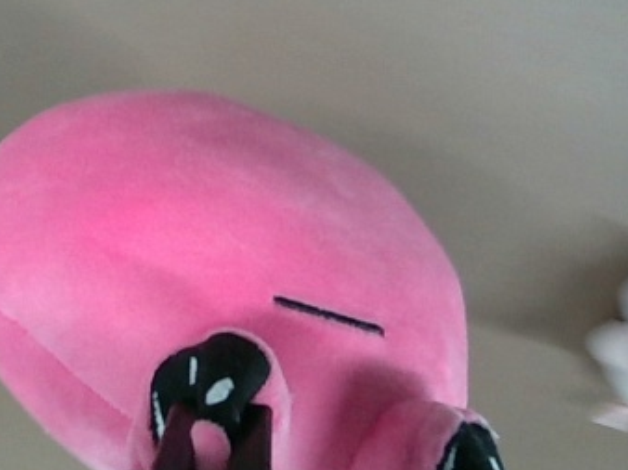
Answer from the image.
Depth of pixel (88, 446) from the viewer (inches)?
8in
Which object has the greater depth, pixel (270, 376) or pixel (166, 4)?
pixel (166, 4)
How far does pixel (300, 415) lie from the point of view of this shot (inches)?
8in
In the actual world, pixel (298, 32) is how far from pixel (88, 446) (inches)?
15in
Which one's further back, pixel (569, 389) or pixel (242, 54)?
pixel (569, 389)
how far away is pixel (300, 415) from pixel (569, 389)
Give it in inches.
21in
What's the distance between pixel (270, 376) and pixel (166, 4) (inches)?
15in
depth from camera for pixel (298, 32)
Give it in inches.
20in
